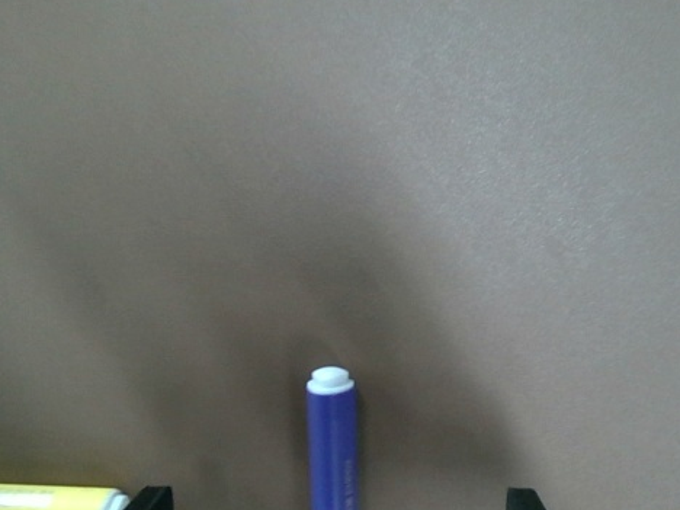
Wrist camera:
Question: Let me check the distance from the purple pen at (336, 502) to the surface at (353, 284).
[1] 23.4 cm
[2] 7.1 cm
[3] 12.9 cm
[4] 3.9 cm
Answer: 2

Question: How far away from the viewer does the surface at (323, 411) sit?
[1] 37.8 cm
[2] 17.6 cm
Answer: 2

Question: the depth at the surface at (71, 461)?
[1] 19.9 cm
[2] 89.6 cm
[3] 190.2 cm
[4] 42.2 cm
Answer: 1

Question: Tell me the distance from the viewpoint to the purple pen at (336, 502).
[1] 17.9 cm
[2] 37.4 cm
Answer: 1

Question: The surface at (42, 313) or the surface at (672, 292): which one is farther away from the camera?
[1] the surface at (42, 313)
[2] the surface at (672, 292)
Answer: 1

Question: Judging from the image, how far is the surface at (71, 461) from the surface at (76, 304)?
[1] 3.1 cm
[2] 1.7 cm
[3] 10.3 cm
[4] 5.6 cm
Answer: 4

